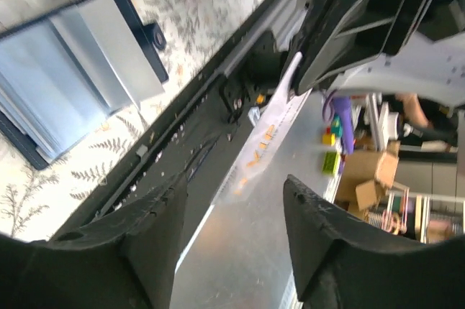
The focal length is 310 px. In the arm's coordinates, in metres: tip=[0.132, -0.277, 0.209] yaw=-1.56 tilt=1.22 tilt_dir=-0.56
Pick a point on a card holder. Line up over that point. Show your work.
Card holder: pixel (55, 73)
Spot straight below the gripper: (44, 165)
Offset right in the image ~ 0.002 m
Offset up in the image ~ 0.077 m
Image right, in the arm's axes = (cos(yaw), sin(yaw)) = (cos(-1.56), sin(-1.56)) = (0.011, -1.000)
Image up, in the arm's axes = (-sin(yaw), cos(yaw)) = (1.000, 0.011)
Move = offset right * image right + offset up * image up = 0.002 * (0.011, -1.000) + 0.077 * (1.000, 0.011) = (0.077, -0.001) m
New position = tip + move = (0.132, -0.277) + (0.077, -0.001) = (0.209, -0.278) m
Distance to move = sqrt(0.077**2 + (-0.001)**2) = 0.077 m
Lined up before the move (within 0.02 m)? 0.077 >= 0.02, so no
